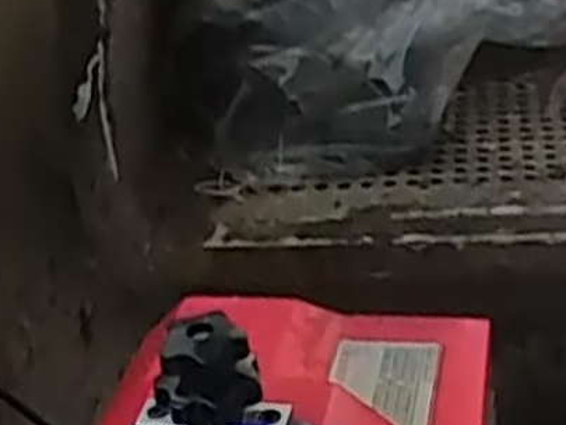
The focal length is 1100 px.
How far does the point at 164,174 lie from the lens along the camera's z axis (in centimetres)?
106.7

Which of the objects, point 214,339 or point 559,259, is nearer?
point 214,339

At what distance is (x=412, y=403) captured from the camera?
25.28 inches

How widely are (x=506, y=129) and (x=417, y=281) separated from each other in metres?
0.25

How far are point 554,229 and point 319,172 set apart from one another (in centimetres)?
25.1

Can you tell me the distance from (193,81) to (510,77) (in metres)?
0.39

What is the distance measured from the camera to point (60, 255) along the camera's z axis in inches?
50.43

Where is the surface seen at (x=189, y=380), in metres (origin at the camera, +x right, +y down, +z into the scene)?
(-0.041, 0.073, 0.483)

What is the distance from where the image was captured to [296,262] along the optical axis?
3.334ft

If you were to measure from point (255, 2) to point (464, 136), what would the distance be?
0.887 ft

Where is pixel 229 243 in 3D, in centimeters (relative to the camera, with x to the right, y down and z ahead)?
(-4.9, 2.9, 103.6)

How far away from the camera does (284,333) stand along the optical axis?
0.71m

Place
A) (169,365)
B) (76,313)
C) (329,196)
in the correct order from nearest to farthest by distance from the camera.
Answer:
(169,365), (329,196), (76,313)

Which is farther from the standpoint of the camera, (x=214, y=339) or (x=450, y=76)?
(x=450, y=76)

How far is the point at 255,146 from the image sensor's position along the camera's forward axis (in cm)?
112.3

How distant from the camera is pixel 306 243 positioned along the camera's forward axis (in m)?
1.01

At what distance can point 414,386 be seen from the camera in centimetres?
64.9

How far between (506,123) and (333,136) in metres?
0.21

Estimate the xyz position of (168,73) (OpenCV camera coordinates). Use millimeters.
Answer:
(-113, -138, 1103)

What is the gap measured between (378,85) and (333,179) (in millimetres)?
105

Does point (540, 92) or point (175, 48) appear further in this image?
point (540, 92)

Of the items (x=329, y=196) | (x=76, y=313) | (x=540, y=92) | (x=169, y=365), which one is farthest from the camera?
(x=76, y=313)

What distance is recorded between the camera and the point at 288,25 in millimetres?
1153
